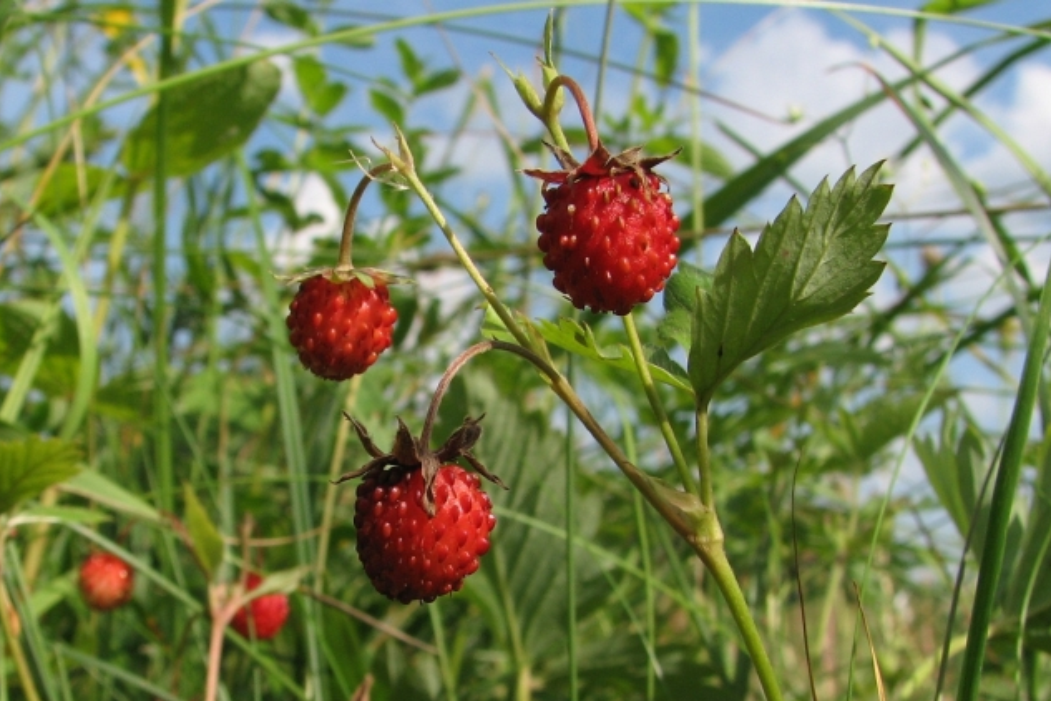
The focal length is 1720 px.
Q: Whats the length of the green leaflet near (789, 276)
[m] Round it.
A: About 0.02 meters.
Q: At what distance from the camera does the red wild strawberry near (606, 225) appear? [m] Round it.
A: About 0.13 meters.
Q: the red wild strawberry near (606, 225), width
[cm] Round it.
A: About 1 centimeter.
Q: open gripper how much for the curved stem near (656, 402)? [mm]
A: About 1 millimeter.
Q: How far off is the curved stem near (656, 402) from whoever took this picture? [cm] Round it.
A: About 13 centimeters.
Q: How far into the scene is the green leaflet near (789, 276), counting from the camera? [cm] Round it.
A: About 13 centimeters.
